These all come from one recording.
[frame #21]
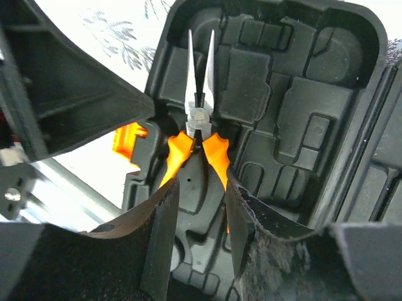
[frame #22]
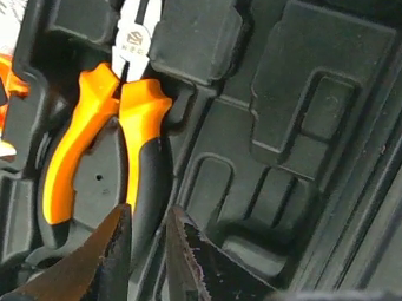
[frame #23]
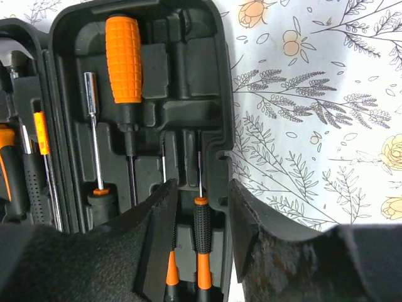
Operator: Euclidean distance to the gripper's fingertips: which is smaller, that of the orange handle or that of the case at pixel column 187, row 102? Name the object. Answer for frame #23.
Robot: the case
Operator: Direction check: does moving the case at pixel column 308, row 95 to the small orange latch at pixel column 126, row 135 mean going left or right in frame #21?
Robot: left
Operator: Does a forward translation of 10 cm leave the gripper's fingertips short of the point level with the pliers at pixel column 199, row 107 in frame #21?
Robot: no
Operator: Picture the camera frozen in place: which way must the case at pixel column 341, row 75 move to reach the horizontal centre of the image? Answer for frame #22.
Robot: left
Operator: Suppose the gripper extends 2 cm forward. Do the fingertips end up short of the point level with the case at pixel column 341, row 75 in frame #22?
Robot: yes
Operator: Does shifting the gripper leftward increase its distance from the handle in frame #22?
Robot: no
